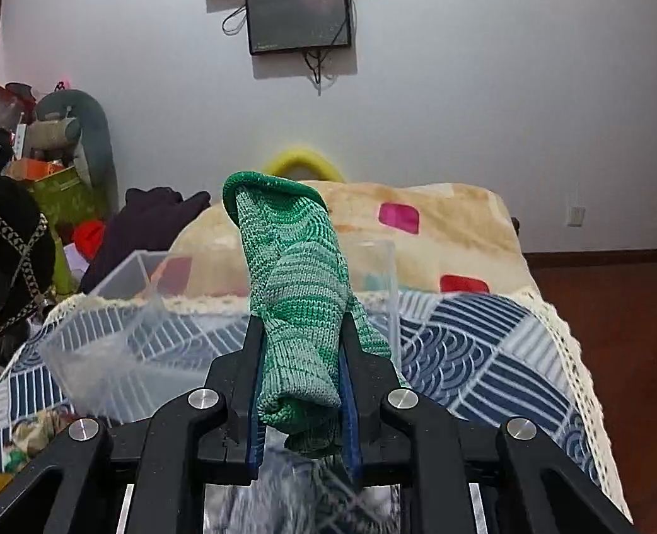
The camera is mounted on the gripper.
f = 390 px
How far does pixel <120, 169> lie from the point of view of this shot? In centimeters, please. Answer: It's 167 cm away.
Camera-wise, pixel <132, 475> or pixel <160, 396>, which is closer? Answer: Pretty sure it's pixel <132, 475>.
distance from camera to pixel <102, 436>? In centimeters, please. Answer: That's 6 cm.
